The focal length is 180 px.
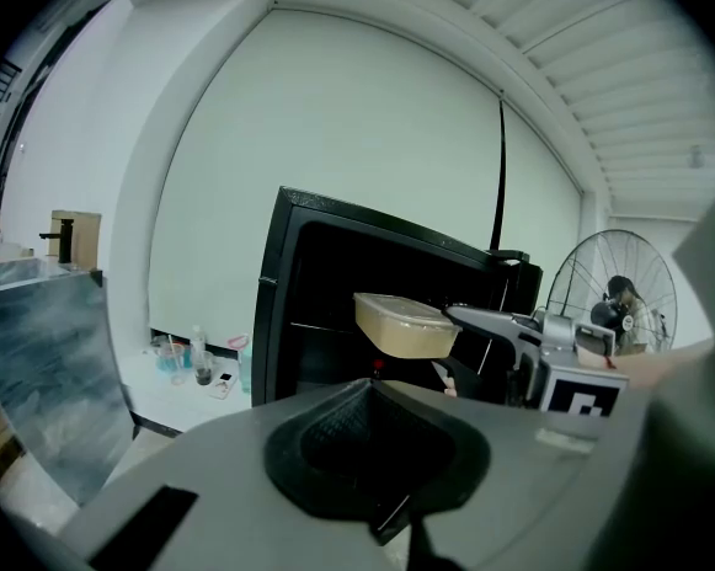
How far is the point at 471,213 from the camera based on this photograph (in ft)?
2.912

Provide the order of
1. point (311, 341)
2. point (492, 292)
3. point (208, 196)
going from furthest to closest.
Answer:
point (208, 196) → point (311, 341) → point (492, 292)

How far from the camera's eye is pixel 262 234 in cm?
69.4

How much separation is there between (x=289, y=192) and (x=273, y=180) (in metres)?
0.643

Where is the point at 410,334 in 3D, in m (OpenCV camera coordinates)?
(0.055, 0.051, 0.186)

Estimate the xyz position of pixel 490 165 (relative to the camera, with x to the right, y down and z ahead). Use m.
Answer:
(0.815, -0.752, 0.883)

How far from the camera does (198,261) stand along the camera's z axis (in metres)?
0.650

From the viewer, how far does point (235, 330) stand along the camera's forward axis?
0.715 m

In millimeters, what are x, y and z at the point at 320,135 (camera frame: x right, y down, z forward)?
(-164, -649, 677)

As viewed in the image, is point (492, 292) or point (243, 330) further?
point (243, 330)

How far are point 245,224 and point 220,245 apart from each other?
0.445ft

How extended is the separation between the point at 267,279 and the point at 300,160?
2.367 ft

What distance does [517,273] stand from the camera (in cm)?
23.9

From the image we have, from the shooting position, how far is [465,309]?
187mm

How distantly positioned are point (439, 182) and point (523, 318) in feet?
2.961

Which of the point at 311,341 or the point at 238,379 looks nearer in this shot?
the point at 311,341

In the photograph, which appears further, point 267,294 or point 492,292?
point 492,292

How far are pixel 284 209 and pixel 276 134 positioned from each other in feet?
2.522

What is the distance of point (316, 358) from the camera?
0.522m

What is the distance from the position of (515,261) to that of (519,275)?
0.084 feet

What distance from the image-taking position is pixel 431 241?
0.235 meters

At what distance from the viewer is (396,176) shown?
772 millimetres

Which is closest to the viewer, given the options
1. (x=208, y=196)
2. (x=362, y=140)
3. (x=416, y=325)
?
(x=416, y=325)
